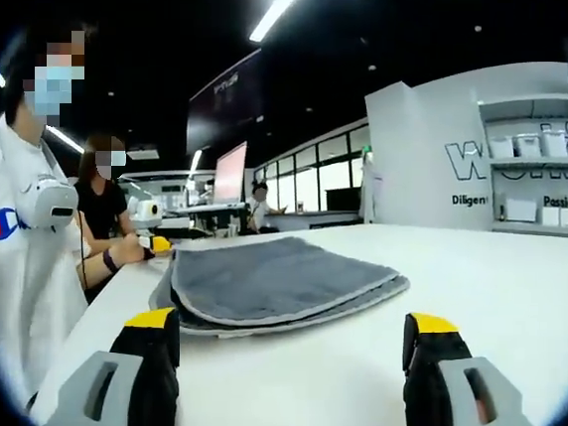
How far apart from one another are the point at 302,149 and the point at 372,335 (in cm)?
533.7

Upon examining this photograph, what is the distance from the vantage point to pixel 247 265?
35.0 centimetres

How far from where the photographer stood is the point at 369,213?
8.265ft

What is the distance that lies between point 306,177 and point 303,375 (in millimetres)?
5157

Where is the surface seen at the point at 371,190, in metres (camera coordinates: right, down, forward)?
(1.131, -0.300, 2.541)

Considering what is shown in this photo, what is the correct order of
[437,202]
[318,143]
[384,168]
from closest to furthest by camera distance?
[437,202], [384,168], [318,143]

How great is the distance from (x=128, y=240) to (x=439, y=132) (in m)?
2.97

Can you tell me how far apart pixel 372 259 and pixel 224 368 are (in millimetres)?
362

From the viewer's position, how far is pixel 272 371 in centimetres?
12.0

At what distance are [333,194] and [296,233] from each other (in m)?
3.50

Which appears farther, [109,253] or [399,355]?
[109,253]

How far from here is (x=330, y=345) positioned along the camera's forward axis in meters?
0.15

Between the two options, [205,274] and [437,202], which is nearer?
[205,274]

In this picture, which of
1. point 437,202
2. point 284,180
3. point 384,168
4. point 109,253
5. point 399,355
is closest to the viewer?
point 399,355

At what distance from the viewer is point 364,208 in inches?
99.90

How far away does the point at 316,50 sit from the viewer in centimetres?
192.1

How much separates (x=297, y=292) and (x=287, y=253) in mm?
214

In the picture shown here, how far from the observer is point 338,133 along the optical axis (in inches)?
162.99

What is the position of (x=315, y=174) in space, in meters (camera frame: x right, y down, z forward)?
(0.737, -0.917, 4.885)

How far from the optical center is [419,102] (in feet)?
6.88

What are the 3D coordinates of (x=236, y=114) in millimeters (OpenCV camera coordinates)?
(-186, -389, 753)

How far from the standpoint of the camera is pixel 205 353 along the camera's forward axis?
138 millimetres

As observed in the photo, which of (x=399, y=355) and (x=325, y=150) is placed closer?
(x=399, y=355)
